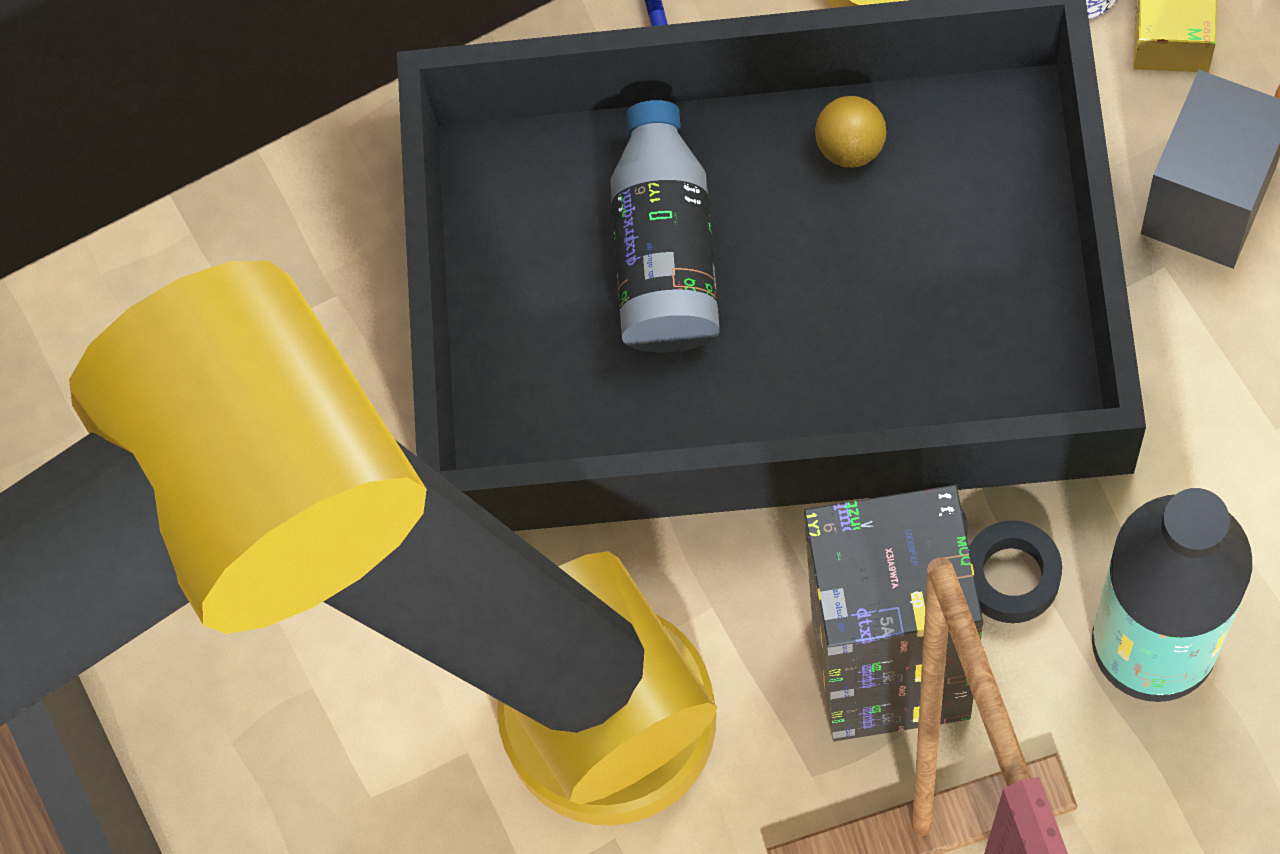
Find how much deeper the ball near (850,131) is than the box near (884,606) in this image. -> 0.25 m.
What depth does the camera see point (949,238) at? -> 1.61 m.
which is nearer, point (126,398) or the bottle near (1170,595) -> Point (126,398).
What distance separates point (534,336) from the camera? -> 1.61 m.
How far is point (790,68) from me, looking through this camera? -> 1.63 m.
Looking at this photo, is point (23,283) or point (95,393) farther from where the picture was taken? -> Point (23,283).
